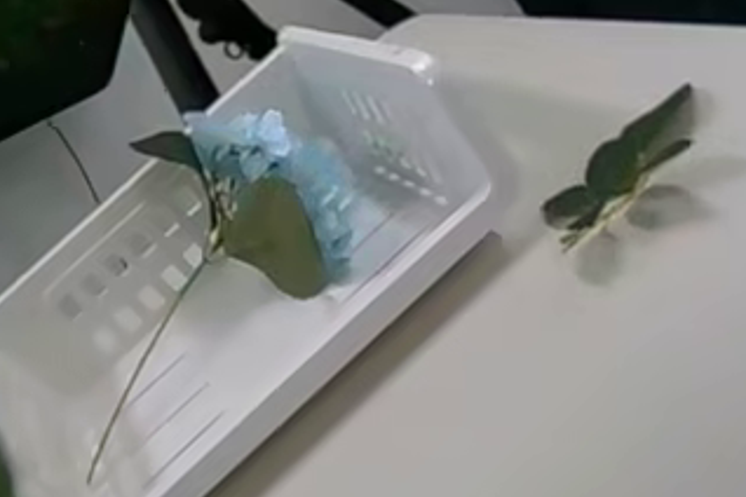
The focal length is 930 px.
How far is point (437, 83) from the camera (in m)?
0.537
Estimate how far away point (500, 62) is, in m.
0.762
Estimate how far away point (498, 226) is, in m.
0.589
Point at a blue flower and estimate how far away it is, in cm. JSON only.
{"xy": [235, 153], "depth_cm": 67.8}
